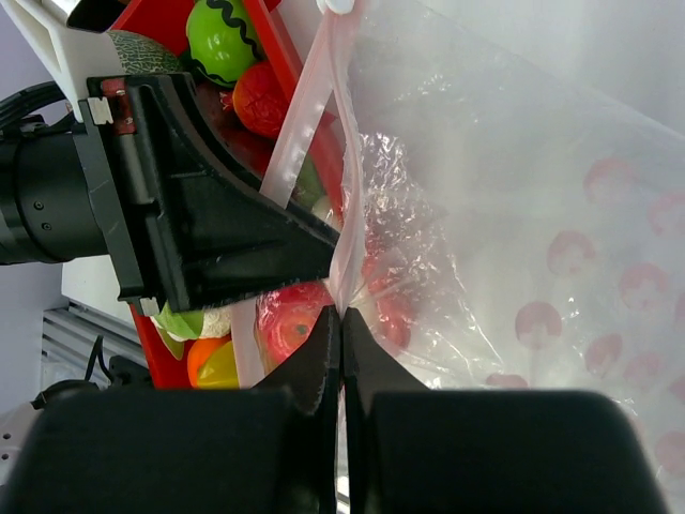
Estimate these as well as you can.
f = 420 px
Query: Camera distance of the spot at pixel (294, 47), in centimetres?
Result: about 42.1 centimetres
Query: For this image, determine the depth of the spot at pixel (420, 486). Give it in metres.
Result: about 0.030 metres
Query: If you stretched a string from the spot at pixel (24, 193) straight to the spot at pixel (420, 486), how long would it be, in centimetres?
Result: about 20.0 centimetres
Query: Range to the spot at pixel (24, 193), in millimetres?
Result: about 169 millimetres
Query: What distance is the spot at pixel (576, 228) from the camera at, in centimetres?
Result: about 31.0 centimetres
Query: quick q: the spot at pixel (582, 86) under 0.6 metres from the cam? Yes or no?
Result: yes
